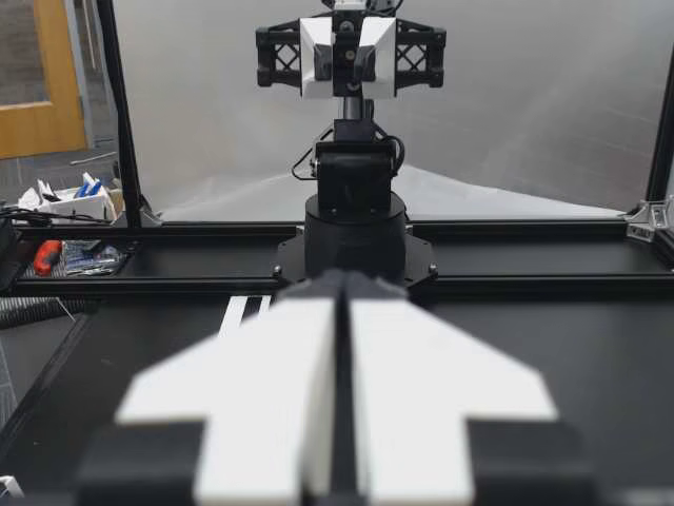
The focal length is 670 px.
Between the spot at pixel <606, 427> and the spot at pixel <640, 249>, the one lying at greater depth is the spot at pixel <640, 249>.
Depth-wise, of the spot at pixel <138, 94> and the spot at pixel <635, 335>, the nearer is the spot at pixel <635, 335>.
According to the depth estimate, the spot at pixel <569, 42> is 0.913 m from the camera.
